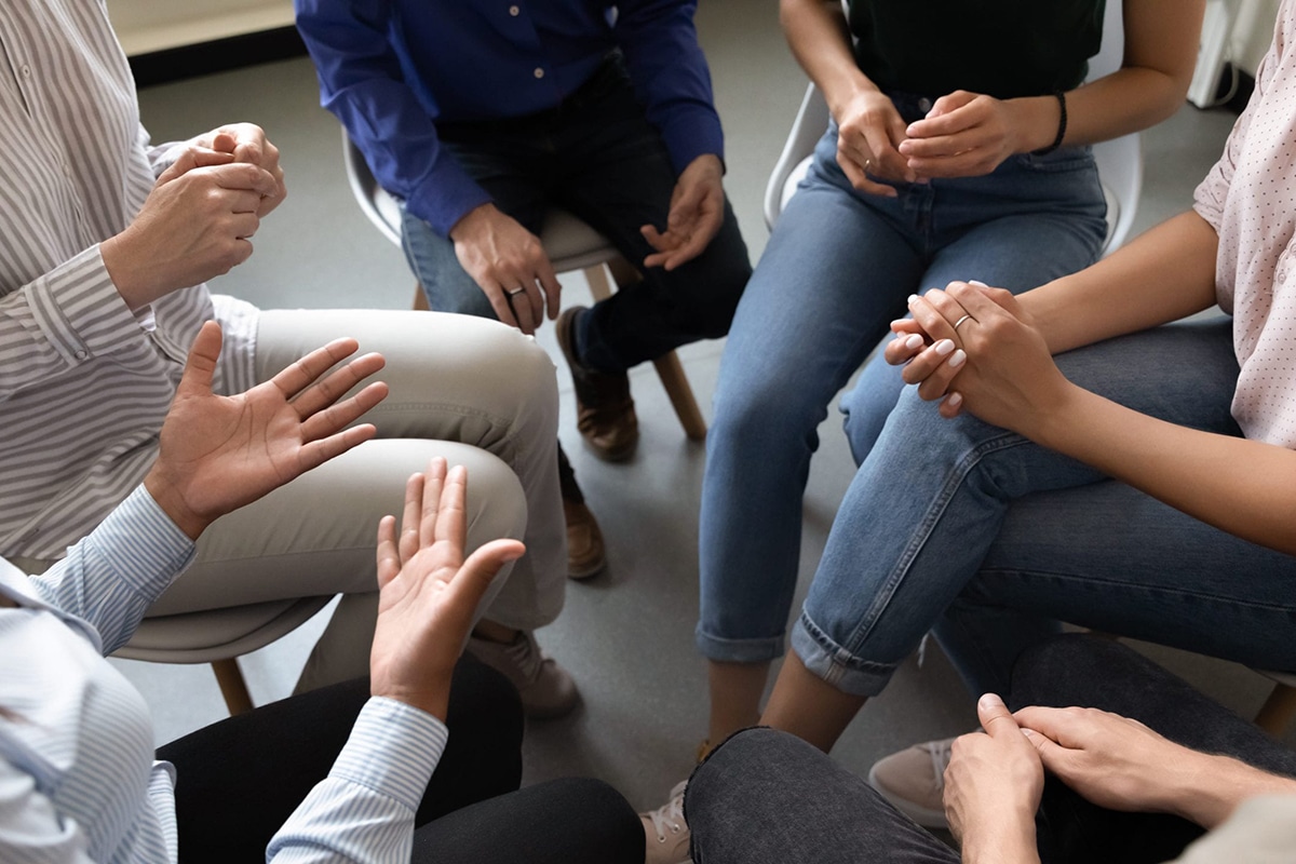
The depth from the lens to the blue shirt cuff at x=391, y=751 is 4.4 ft.
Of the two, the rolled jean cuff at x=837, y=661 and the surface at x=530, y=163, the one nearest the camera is the rolled jean cuff at x=837, y=661.
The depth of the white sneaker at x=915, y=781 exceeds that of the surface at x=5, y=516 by 1.0 ft.
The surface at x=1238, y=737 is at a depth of 4.8 ft.
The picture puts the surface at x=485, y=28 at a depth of 6.8 ft.
